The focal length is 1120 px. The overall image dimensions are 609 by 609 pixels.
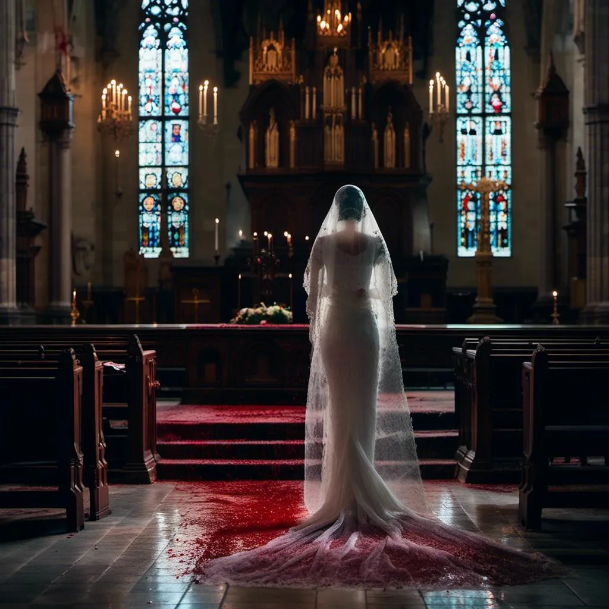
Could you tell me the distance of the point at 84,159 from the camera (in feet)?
80.4

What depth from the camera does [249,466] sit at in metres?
9.43

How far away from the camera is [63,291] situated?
21844mm

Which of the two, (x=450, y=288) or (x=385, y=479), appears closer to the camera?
(x=385, y=479)

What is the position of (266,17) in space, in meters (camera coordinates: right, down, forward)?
(-0.82, -6.26, 24.48)

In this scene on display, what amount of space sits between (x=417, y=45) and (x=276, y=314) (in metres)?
12.9

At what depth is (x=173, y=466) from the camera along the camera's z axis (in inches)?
373

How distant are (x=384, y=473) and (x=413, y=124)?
14686mm

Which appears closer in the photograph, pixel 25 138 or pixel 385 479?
pixel 385 479

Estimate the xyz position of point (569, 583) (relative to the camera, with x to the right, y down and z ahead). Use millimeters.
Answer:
(1313, 1381, 5559)

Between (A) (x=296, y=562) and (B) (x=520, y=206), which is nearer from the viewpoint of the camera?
(A) (x=296, y=562)

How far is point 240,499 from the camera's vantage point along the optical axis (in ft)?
27.3

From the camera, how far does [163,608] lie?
5113 millimetres

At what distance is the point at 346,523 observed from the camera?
6.57 metres

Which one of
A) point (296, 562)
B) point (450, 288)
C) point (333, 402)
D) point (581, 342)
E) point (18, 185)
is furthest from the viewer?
point (450, 288)

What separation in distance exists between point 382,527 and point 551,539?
107cm

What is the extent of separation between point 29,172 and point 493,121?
33.8 feet

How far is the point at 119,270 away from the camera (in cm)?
2511

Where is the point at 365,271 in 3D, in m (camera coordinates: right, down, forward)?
(0.39, -0.21, 7.11)

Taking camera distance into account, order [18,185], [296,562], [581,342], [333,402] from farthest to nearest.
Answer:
[18,185] > [581,342] > [333,402] > [296,562]

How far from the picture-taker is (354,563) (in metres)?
5.80

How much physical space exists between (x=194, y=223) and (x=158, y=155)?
1811 millimetres

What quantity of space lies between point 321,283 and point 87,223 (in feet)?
58.9
